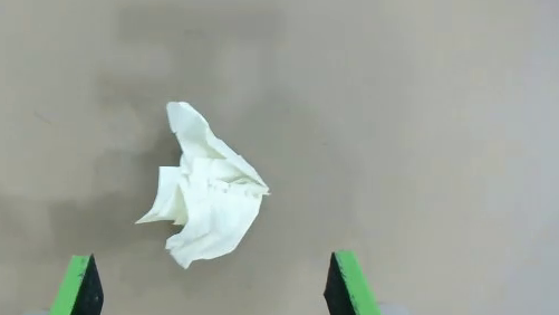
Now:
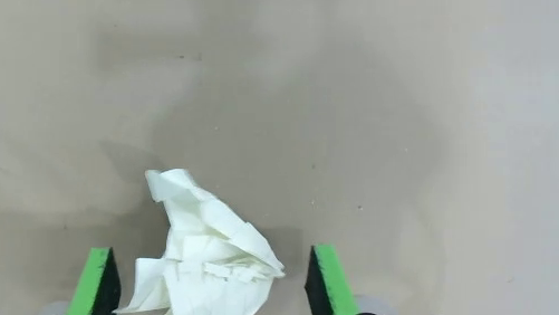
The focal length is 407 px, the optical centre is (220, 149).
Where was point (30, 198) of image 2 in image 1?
[63, 143]
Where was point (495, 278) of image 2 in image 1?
[449, 218]
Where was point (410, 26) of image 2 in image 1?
[350, 9]
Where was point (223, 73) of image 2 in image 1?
[217, 42]
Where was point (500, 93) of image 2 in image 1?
[427, 58]
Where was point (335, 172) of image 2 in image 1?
[301, 117]
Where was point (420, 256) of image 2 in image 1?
[378, 192]
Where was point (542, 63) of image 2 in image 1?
[462, 35]
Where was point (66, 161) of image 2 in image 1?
[96, 110]
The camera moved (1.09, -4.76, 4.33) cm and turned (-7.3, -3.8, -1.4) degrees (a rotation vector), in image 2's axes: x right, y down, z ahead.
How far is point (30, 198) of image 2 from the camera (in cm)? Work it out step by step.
Same point in image 1: (63, 143)
Lens distortion: too large to triangulate
Depth by eye ≈ 14.6 cm
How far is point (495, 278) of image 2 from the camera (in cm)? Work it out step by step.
Same point in image 1: (449, 218)
Lens distortion: too large to triangulate
Depth by eye ≈ 16.6 cm
